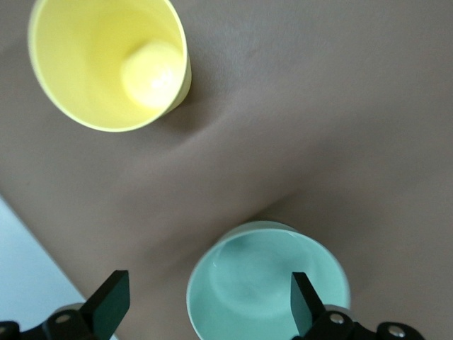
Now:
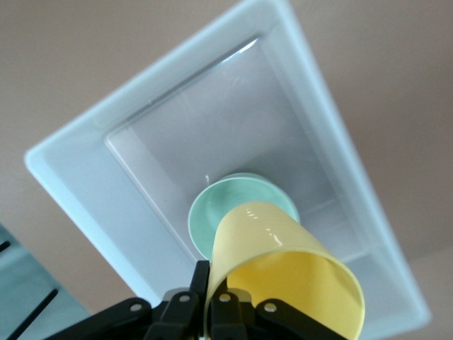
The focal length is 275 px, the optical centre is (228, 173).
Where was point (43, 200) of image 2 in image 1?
out of view
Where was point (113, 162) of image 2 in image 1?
out of view
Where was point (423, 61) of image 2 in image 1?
[125, 145]
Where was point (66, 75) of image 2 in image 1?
out of view
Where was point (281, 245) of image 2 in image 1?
moved
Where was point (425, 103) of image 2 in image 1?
[143, 192]
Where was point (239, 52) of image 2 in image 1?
out of view
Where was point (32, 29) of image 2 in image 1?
out of view
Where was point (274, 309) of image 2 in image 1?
on the gripper
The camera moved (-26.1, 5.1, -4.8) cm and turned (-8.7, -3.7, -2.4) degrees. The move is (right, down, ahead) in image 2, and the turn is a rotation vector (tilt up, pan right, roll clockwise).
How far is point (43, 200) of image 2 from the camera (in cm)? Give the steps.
Match in image 1: out of view, so can't triangulate
Estimated depth ≈ 36.2 cm
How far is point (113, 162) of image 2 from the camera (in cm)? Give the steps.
Match in image 1: out of view, so can't triangulate
Estimated depth ≈ 32.6 cm
